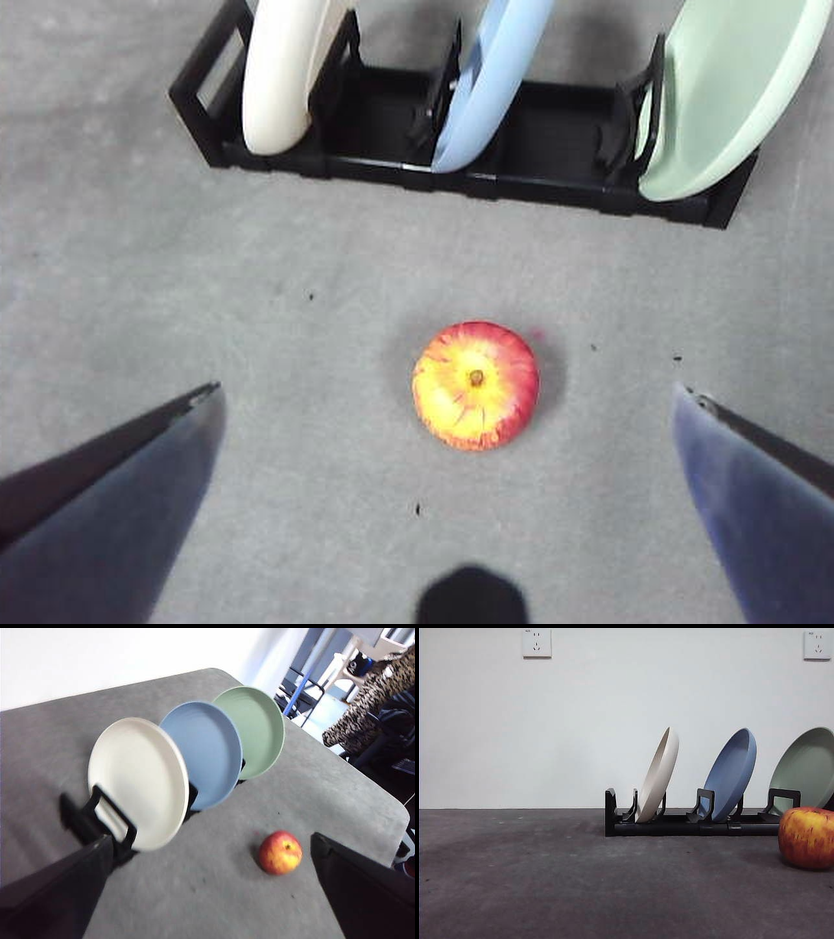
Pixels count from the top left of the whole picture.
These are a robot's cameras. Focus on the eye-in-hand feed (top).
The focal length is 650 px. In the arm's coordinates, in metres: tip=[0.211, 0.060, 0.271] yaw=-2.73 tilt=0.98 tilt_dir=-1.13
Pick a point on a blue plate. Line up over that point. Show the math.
Blue plate: pixel (503, 48)
Going straight down, the gripper lands at: (480, 607)
Offset right in the image ≈ 0.017 m
Offset up in the image ≈ 0.247 m
Image right, in the arm's axes = (cos(yaw), sin(yaw)) = (cos(-2.73), sin(-2.73)) = (-0.916, -0.400)
Image up, in the arm's axes = (-sin(yaw), cos(yaw)) = (0.400, -0.916)
Move = offset right × image right + offset up × image up = 0.017 × (-0.916, -0.400) + 0.247 × (0.400, -0.916) = (0.083, -0.233) m
Goal = tip + move = (0.211, 0.060) + (0.083, -0.233) = (0.294, -0.173) m
Distance to move = √(0.083² + (-0.233)²) = 0.247 m
Already lined up (within 0.02 m)? 0.247 ≥ 0.02, so no
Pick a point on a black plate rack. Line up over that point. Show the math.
Black plate rack: pixel (483, 187)
Going straight down, the gripper lands at: (480, 607)
Offset right in the image ≈ 0.005 m
Offset up in the image ≈ 0.277 m
Image right, in the arm's axes = (cos(yaw), sin(yaw)) = (cos(-2.73), sin(-2.73)) = (-0.916, -0.400)
Image up, in the arm's axes = (-sin(yaw), cos(yaw)) = (0.400, -0.916)
Move = offset right × image right + offset up × image up = 0.005 × (-0.916, -0.400) + 0.277 × (0.400, -0.916) = (0.106, -0.256) m
Goal = tip + move = (0.211, 0.060) + (0.106, -0.256) = (0.317, -0.196) m
Distance to move = √(0.106² + (-0.256)²) = 0.277 m
Already lined up (within 0.02 m)? 0.277 ≥ 0.02, so no
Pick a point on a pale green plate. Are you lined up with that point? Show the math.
Pale green plate: pixel (741, 52)
Going straight down, the gripper lands at: (480, 607)
Offset right in the image ≈ 0.175 m
Offset up in the image ≈ 0.311 m
Image right, in the arm's axes = (cos(yaw), sin(yaw)) = (cos(-2.73), sin(-2.73)) = (-0.916, -0.400)
Image up, in the arm's axes = (-sin(yaw), cos(yaw)) = (0.400, -0.916)
Move = offset right × image right + offset up × image up = 0.175 × (-0.916, -0.400) + 0.311 × (0.400, -0.916) = (-0.036, -0.355) m
Goal = tip + move = (0.211, 0.060) + (-0.036, -0.355) = (0.175, -0.295) m
Distance to move = √((-0.036)² + (-0.355)²) = 0.357 m
Lined up (within 0.02 m)? 0.357 ≥ 0.02, so no
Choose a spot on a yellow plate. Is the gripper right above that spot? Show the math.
Yellow plate: pixel (297, 32)
Going straight down, the gripper lands at: (480, 607)
Offset right in the image ≈ -0.104 m
Offset up in the image ≈ 0.282 m
Image right, in the arm's axes = (cos(yaw), sin(yaw)) = (cos(-2.73), sin(-2.73)) = (-0.916, -0.400)
Image up, in the arm's axes = (-sin(yaw), cos(yaw)) = (0.400, -0.916)
Move = offset right × image right + offset up × image up = -0.104 × (-0.916, -0.400) + 0.282 × (0.400, -0.916) = (0.208, -0.217) m
Goal = tip + move = (0.211, 0.060) + (0.208, -0.217) = (0.419, -0.157) m
Distance to move = √(0.208² + (-0.217)²) = 0.301 m
Lined up (within 0.02 m)? 0.301 ≥ 0.02, so no
